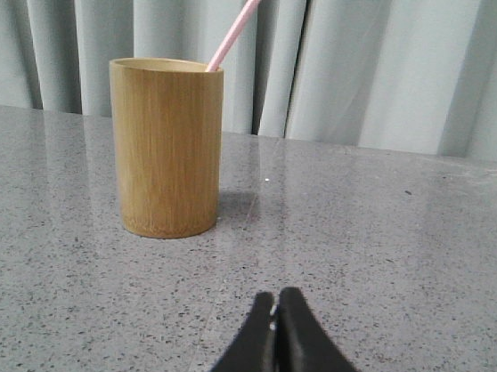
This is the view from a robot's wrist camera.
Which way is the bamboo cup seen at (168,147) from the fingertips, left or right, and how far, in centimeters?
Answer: left by 8.2 centimeters
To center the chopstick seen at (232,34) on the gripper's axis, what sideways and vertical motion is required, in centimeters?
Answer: left by 3.9 centimeters, then up by 7.4 centimeters
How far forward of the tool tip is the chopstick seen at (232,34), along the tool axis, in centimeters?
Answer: 26.9 centimeters
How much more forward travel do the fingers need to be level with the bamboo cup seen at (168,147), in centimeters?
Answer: 20.9 centimeters
